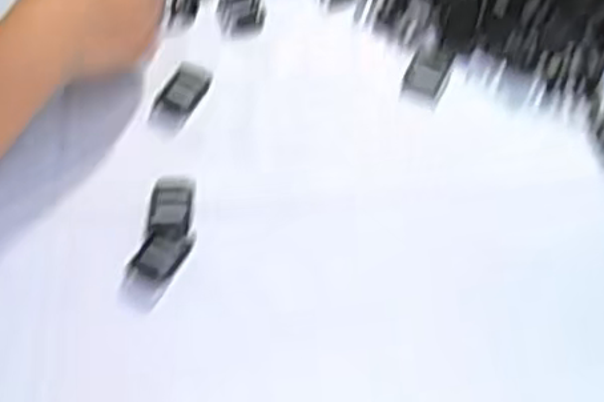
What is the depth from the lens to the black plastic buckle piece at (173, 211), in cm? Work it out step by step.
Opposite edges: (175, 176), (175, 238)
True size across the view ≈ 3.6 cm
Size in pixels = 238 − 176 = 62 px
Focal length ≈ 880 px
Distance = focal length × true size ÷ size in pixels = 880 × 3.6 ÷ 62 = 51.1 cm
